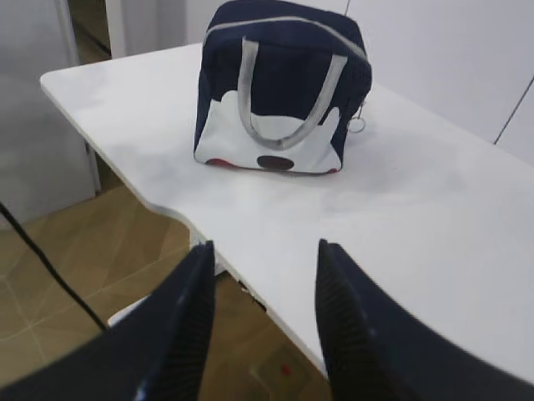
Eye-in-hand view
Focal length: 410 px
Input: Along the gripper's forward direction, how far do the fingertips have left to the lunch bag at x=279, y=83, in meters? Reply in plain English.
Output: The forward offset of the lunch bag at x=279, y=83 from the gripper's fingertips along the gripper's axis is 0.421 meters.
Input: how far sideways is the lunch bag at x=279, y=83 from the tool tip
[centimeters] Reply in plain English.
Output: For the fingers to line up with the lunch bag at x=279, y=83, the hand should shift 2.7 centimeters right.
